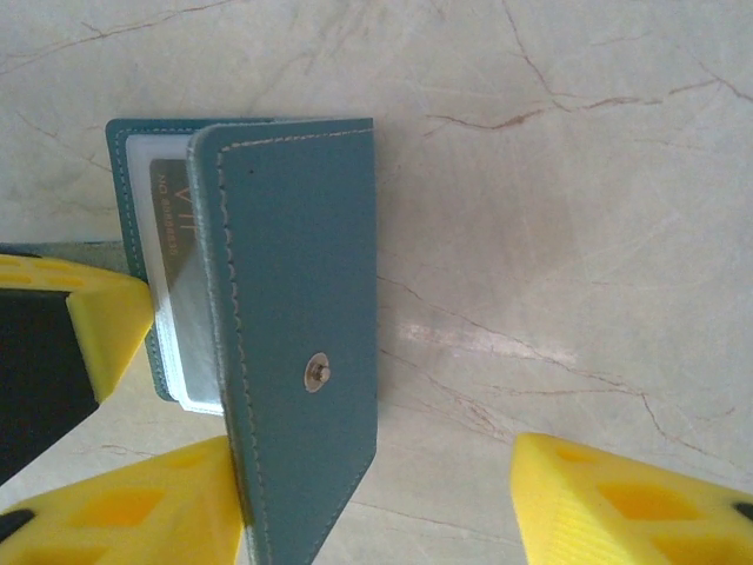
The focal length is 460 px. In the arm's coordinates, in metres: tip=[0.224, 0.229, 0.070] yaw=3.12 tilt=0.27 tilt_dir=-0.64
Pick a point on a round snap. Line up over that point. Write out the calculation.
Round snap: pixel (315, 373)
Spot straight below the gripper: (418, 338)
Offset right in the picture ≈ -0.020 m
Offset up in the picture ≈ 0.008 m (as if seen from straight overhead; perspective puts the point's pixel below the landing spot)
Picture right, in the arm's axes = (cos(yaw), sin(yaw)) = (cos(3.12), sin(3.12)) = (-1.000, 0.022)
Picture up, in the arm's axes = (-sin(yaw), cos(yaw)) = (-0.022, -1.000)
Move = offset right × picture right + offset up × picture up = -0.020 × (-1.000, 0.022) + 0.008 × (-0.022, -1.000) = (0.020, -0.008) m
Target = tip + move = (0.224, 0.229) + (0.020, -0.008) = (0.244, 0.221) m
Distance to move = √(0.020² + (-0.008)²) = 0.022 m
Lined up before moving (within 0.02 m)? 0.022 ≥ 0.02, so no
